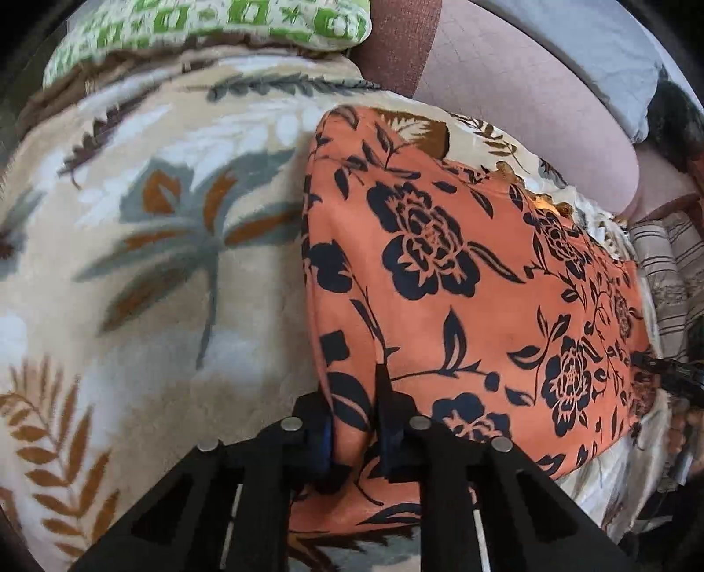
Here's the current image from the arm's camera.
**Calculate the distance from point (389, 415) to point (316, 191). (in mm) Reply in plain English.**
Close to 108 mm.

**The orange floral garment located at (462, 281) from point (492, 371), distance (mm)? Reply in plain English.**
Looks like 51 mm.

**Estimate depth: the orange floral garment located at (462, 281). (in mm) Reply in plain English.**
About 141 mm.

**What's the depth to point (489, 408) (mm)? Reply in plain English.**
Looks like 116 mm.

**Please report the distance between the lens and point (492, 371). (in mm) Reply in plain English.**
Looks like 125 mm.

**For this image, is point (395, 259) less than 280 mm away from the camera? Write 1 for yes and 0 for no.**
1

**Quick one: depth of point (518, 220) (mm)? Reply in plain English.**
176 mm, roughly.

